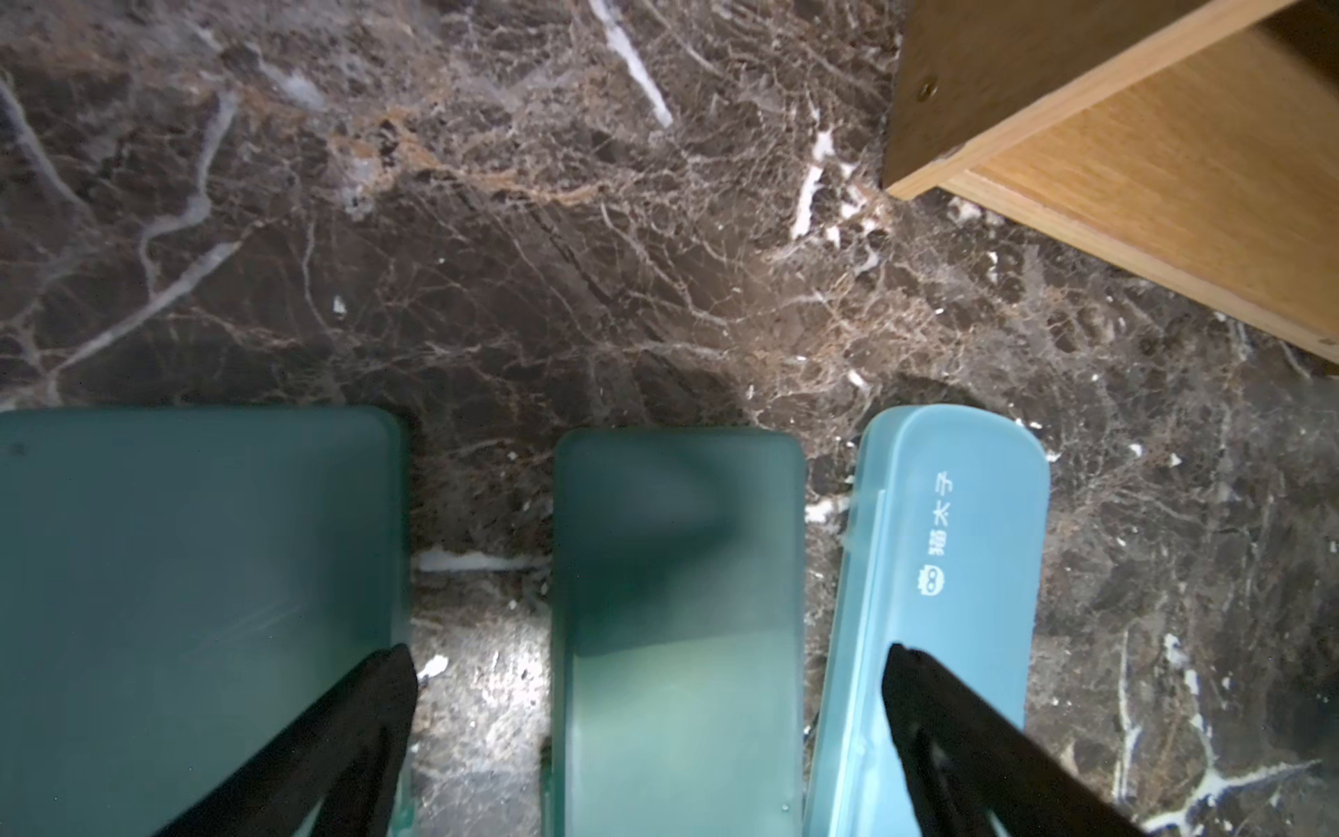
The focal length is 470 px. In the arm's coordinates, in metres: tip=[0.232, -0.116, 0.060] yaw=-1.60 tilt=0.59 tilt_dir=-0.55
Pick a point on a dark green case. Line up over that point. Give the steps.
Dark green case: pixel (674, 551)
Spot straight below the gripper: (630, 626)
Error right in the image ≈ 0.012 m
Error up in the image ≈ 0.016 m
Image right, in the arm's axes = (cos(yaw), sin(yaw)) = (cos(-1.60), sin(-1.60)) = (-0.029, -1.000)
Image up, in the arm's axes = (-sin(yaw), cos(yaw)) = (1.000, -0.029)
Move = error right × image right + error up × image up = 0.012 × (-0.029, -1.000) + 0.016 × (1.000, -0.029) = (0.016, -0.012) m
New position = tip + move = (0.232, -0.116) + (0.016, -0.012) = (0.248, -0.128) m
Length of the move = √(0.016² + (-0.012)²) = 0.02000 m
Lined up before moving (within 0.02 m)? 0.02000 ≥ 0.02, so no
